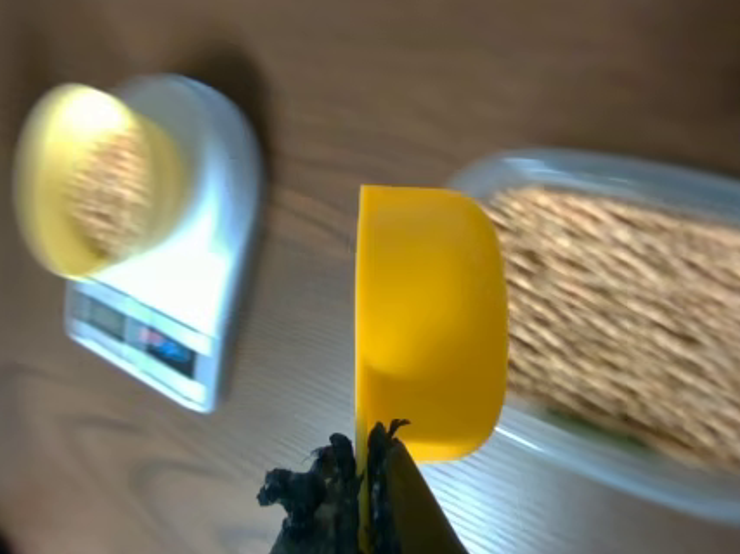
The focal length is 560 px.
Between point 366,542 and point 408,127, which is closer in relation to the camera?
point 366,542

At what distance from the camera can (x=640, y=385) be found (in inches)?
9.18

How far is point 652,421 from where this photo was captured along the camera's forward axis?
0.760 ft

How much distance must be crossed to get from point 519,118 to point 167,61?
0.887ft

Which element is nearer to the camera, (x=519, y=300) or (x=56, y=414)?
(x=519, y=300)

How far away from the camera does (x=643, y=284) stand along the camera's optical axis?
23.1 centimetres

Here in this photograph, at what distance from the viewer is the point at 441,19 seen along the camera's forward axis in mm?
320

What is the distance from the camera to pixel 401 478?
3.06 inches

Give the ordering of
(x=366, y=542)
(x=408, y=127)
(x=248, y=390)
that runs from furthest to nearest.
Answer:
1. (x=248, y=390)
2. (x=408, y=127)
3. (x=366, y=542)

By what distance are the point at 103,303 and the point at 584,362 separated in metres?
0.354

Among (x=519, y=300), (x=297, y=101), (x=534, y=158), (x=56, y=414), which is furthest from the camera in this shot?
(x=56, y=414)

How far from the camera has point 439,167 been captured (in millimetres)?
323

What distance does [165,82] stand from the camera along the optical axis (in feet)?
1.214

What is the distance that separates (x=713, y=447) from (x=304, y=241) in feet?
0.801

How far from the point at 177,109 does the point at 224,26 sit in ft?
0.256

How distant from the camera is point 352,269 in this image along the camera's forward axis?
34.8 centimetres

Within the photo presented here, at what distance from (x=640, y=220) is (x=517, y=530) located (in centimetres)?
18.0

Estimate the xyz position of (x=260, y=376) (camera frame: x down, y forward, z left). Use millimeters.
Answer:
(69, 384, 75)

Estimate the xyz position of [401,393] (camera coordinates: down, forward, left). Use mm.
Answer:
(23, 110, -6)

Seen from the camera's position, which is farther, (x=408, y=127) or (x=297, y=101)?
(x=297, y=101)

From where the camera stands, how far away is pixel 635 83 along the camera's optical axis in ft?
0.907

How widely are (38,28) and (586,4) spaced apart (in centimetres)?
46.1

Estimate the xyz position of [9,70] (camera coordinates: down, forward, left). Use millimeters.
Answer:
(-195, 512, 339)
